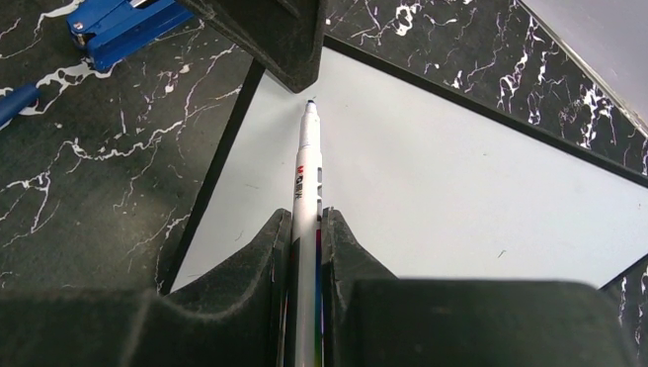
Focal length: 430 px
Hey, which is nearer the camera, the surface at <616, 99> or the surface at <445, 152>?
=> surface at <445, 152>
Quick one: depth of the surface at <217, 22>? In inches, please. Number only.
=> 5.7
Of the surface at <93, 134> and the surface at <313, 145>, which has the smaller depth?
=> surface at <313, 145>
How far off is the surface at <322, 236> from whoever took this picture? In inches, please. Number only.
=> 5.0
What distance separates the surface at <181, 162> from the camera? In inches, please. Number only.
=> 13.0
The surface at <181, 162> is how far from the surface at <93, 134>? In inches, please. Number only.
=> 2.5
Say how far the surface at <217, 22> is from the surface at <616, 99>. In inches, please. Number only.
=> 26.4
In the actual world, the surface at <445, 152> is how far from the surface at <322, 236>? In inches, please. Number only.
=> 4.6
